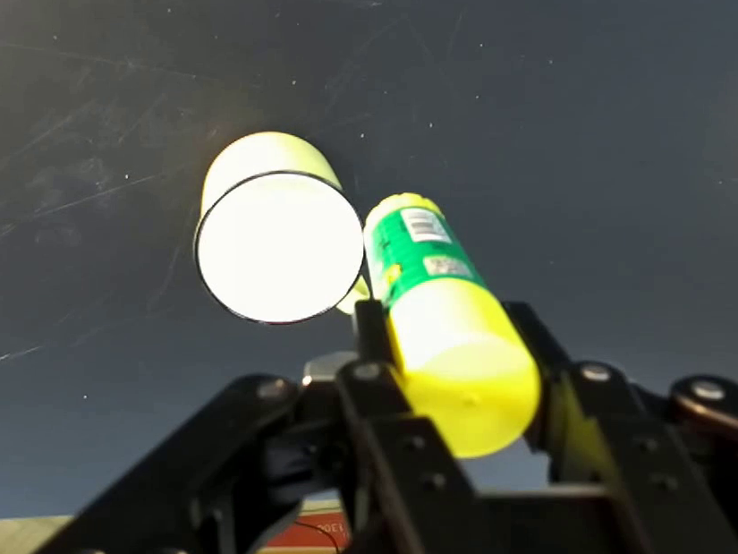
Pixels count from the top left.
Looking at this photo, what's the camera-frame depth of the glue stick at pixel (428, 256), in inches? 6.7 in
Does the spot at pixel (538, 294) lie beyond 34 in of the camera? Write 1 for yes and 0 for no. 0
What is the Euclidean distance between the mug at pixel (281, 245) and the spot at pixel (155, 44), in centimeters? 14.1 cm
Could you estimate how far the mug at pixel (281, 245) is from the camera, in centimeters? 35.6 cm
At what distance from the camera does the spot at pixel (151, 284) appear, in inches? 17.7 in
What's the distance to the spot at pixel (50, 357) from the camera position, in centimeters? 46.2 cm
